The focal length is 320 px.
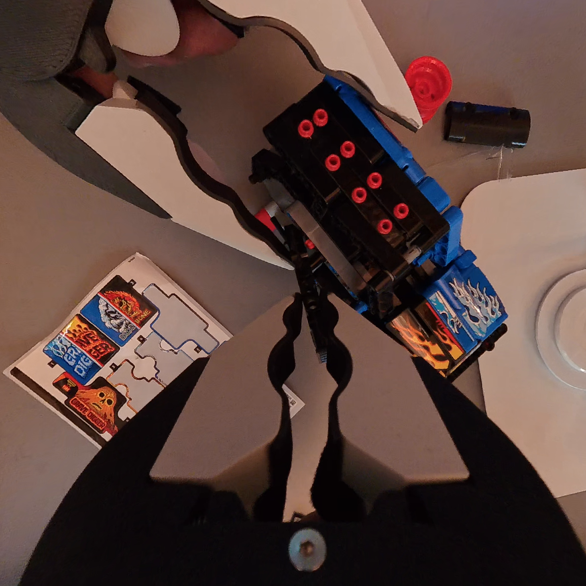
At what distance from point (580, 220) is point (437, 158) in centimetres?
11.3

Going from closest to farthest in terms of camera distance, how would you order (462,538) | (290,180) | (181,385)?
(462,538) → (181,385) → (290,180)

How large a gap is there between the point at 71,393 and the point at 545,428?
1.038 ft

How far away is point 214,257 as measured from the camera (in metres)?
0.216

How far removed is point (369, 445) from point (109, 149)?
5.27 inches

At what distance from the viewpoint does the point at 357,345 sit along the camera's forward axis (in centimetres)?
9.7

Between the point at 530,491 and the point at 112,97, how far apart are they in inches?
6.95

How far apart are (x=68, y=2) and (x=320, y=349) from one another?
0.132 meters

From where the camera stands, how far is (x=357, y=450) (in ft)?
0.212

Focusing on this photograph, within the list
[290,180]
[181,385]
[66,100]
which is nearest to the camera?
[181,385]

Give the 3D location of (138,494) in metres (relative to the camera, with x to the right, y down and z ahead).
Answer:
(-0.029, 0.038, 0.058)

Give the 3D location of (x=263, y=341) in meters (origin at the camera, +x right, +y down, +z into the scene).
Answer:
(-0.009, 0.016, 0.100)

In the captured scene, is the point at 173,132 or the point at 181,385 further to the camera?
the point at 173,132

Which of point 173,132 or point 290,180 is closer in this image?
point 173,132

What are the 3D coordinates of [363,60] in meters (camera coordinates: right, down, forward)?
(0.025, -0.079, 0.120)

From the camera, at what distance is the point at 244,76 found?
0.228 m

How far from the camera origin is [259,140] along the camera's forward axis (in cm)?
22.5

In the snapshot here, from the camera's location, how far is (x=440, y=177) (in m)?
0.228

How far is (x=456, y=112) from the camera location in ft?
0.727

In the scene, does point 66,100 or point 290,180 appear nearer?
point 66,100

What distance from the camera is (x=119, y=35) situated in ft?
0.421

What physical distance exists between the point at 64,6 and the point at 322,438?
22.1 cm

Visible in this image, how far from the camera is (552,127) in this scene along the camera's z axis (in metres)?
0.235
